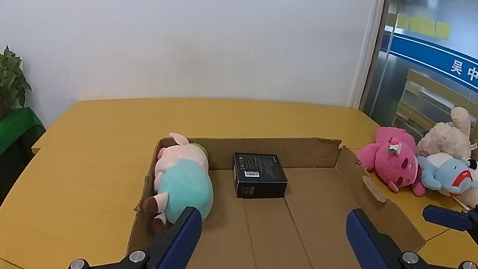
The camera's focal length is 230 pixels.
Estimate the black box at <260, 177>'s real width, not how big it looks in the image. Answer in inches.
4.0 inches or so.

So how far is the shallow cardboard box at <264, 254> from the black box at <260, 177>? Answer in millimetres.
About 150 millimetres.

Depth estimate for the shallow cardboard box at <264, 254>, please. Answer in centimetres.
The depth is 33.4 centimetres.

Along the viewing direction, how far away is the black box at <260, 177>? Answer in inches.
The black box at <260, 177> sits about 17.1 inches away.

